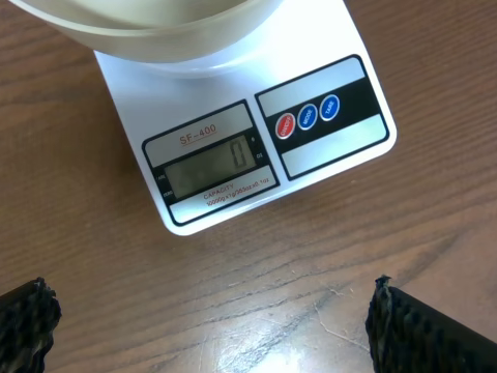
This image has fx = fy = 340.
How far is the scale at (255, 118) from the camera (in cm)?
20.1
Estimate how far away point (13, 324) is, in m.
0.08
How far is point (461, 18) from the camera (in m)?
0.22
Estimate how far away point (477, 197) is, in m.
0.21
